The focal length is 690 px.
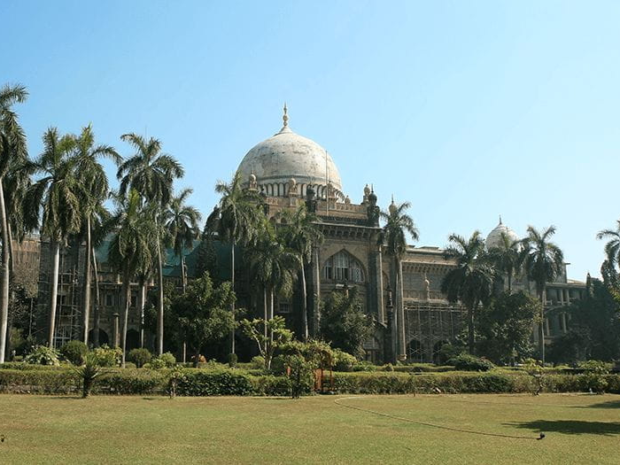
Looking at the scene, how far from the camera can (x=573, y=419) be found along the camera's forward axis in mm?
20689

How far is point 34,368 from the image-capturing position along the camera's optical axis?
28.5 meters

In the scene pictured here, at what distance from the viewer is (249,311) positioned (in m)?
58.6

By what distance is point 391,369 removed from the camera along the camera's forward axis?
45075 mm

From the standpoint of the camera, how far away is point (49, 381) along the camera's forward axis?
85.2 ft

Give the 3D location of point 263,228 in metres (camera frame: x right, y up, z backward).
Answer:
(-3.48, 0.26, -51.31)

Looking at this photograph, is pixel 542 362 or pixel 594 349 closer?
pixel 542 362

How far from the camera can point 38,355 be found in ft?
105

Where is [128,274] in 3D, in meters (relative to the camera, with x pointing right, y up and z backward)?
(-10.33, -2.37, -38.89)

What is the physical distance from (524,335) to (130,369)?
1554 inches

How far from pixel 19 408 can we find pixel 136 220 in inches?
775

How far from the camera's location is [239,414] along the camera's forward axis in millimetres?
19895

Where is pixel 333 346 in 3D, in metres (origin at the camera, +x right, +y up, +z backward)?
(1.86, -9.08, -54.56)

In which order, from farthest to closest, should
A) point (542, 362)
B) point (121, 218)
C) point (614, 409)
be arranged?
point (542, 362) → point (121, 218) → point (614, 409)

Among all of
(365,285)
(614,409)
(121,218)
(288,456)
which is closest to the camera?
(288,456)

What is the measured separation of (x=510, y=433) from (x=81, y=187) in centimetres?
2608

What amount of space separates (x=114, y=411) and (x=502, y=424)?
11.0 metres

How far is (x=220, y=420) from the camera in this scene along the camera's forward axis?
18417 millimetres

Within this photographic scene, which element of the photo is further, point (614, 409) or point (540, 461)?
point (614, 409)

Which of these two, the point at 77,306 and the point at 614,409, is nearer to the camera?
the point at 614,409

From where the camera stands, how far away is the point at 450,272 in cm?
5939

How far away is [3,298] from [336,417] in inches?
775

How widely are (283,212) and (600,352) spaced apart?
1441 inches
